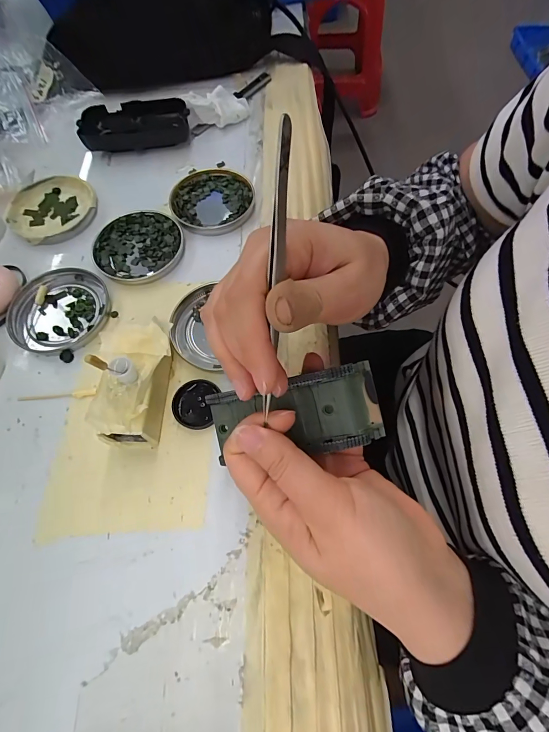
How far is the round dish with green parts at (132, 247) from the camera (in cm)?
32.1
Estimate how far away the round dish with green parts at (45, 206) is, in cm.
34.5
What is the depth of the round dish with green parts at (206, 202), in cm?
34.3
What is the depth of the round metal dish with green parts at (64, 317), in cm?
29.5
